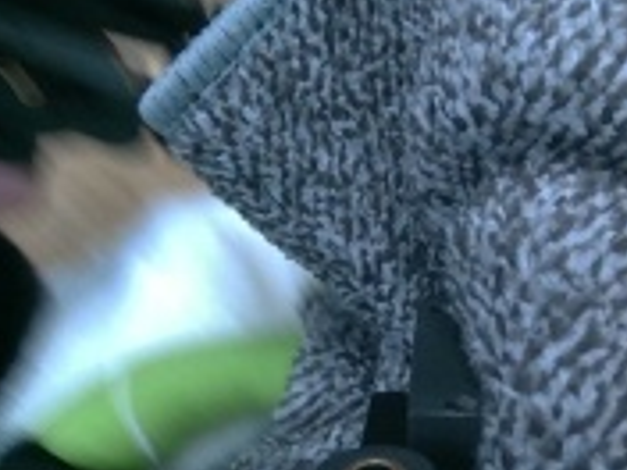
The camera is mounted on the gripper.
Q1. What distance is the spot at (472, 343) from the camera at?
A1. Its depth is about 8 cm.

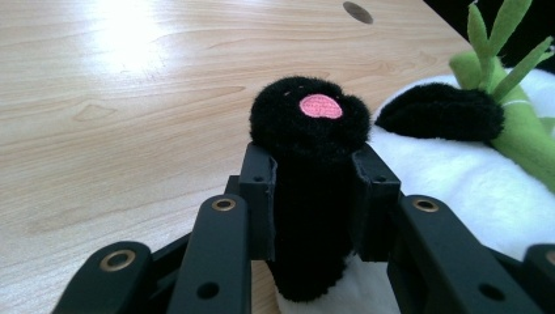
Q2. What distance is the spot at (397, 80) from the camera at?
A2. Its depth is about 32 cm.

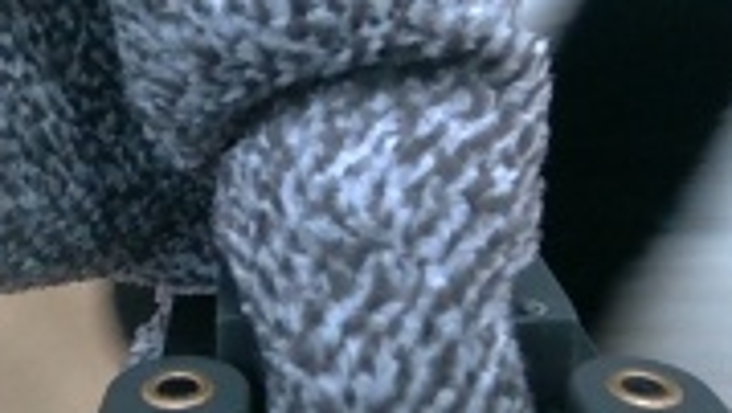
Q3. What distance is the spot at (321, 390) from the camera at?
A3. Its depth is about 7 cm.

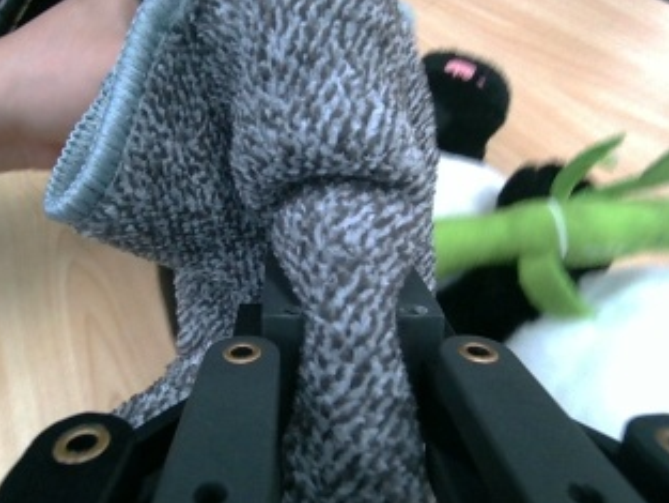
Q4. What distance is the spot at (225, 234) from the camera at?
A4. Its depth is about 11 cm.

